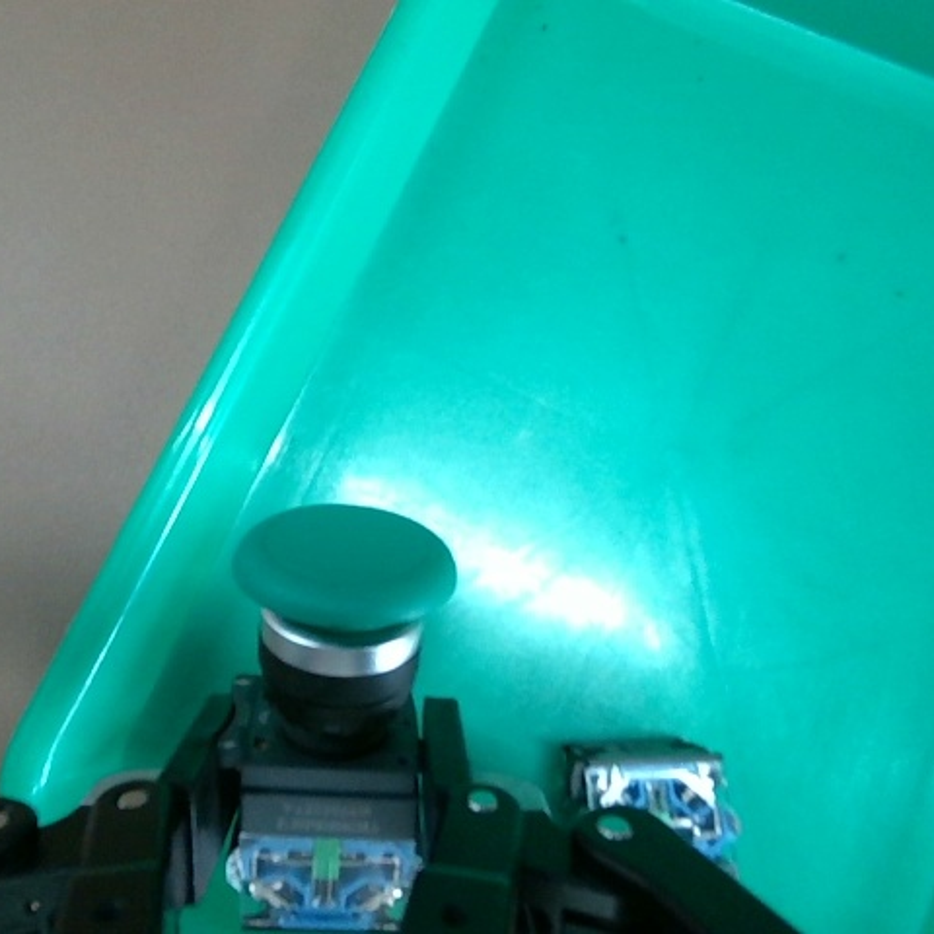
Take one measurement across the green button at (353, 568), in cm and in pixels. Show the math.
Physical span ≈ 4.2 cm
Edge pixels: (234, 568), (454, 568)
Span in the image = 454 - 234 = 220 px
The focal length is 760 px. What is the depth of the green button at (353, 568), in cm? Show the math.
Distance from the camera = focal length · physical span / span in the image = 760 · 4.2 / 220 = 14.5 cm
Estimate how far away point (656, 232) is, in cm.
22.7
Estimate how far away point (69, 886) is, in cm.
9.3
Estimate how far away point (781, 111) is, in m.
0.233
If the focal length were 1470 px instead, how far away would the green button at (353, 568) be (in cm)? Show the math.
Distance from the camera = focal length · physical span / span in the image = 1470 · 4.2 / 220 = 28.1 cm
